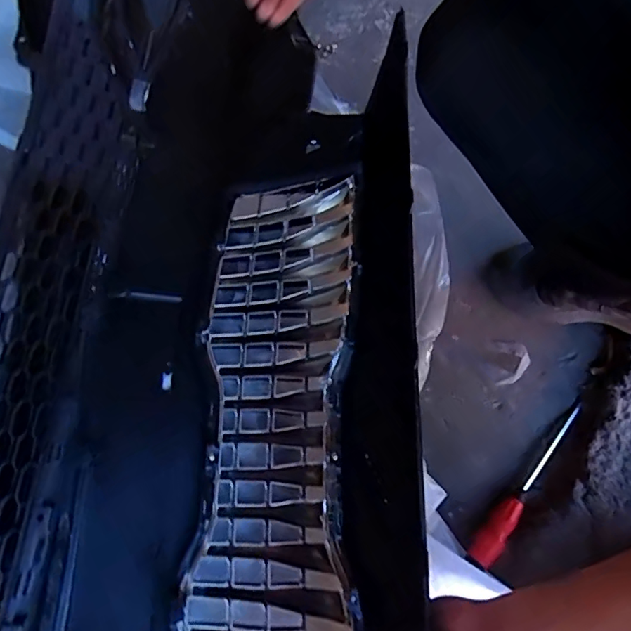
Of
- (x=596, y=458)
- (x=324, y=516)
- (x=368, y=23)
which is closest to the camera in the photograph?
(x=324, y=516)

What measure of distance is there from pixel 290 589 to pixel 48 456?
29.4cm

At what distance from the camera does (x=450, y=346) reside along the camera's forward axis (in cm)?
65.7

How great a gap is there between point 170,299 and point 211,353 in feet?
0.313

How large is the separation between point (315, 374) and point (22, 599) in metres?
0.381

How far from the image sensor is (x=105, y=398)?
58.3cm

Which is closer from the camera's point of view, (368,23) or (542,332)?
(542,332)

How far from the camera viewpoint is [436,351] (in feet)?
2.138

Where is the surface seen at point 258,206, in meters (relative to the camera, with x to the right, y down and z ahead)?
(-0.075, -0.141, 0.652)

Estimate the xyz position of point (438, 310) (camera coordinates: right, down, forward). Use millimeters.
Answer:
(160, -7, 648)

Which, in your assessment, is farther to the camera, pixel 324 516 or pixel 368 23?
pixel 368 23

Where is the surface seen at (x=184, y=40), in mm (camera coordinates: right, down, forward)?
(-174, -365, 664)

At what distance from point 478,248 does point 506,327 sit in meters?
0.116

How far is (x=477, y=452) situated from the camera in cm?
63.3

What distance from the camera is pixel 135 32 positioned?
0.636 meters

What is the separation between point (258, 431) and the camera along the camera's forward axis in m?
0.584

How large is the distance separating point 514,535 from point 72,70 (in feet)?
2.501

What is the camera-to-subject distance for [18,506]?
1.688ft

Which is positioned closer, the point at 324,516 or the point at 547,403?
the point at 324,516

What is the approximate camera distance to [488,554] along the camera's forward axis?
22.49 inches

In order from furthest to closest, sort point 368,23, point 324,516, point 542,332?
point 368,23 > point 542,332 > point 324,516

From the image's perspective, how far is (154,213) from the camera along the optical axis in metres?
0.647

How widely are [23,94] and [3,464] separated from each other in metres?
0.534
